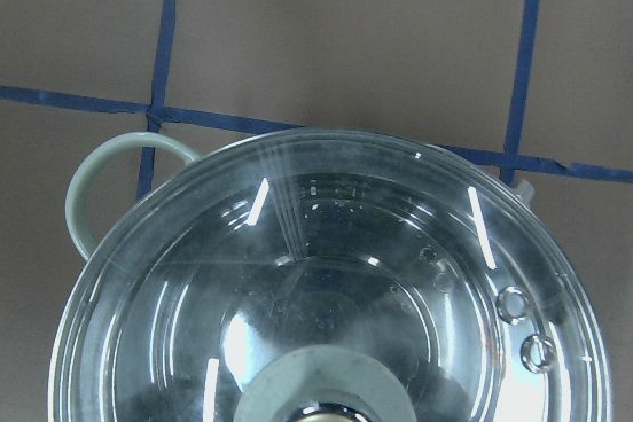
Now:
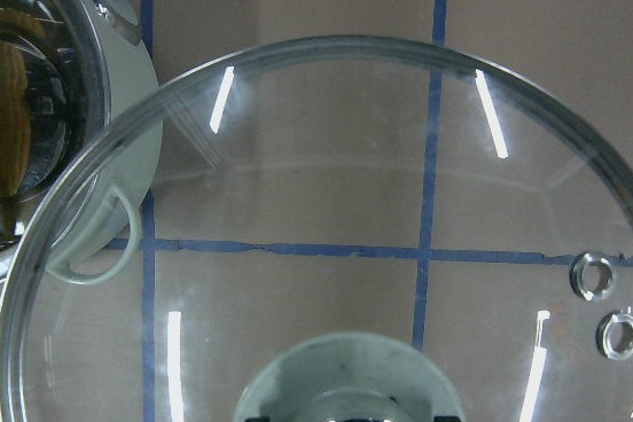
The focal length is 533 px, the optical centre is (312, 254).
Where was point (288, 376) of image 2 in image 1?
moved
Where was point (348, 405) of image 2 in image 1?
moved
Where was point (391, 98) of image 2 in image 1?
out of view
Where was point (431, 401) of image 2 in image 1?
moved
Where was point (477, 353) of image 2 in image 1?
out of view
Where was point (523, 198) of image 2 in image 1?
out of view
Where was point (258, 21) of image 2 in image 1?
[627, 257]
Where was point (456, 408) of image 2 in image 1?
moved
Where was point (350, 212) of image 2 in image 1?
out of view
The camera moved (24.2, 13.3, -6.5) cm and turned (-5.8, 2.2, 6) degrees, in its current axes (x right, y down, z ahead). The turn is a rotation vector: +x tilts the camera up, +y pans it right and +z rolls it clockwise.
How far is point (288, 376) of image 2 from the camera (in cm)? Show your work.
Match in image 1: it moved, so can't triangulate
Depth ≈ 15.3 cm
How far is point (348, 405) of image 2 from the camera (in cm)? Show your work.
Match in image 1: it moved, so can't triangulate
Depth ≈ 14.0 cm
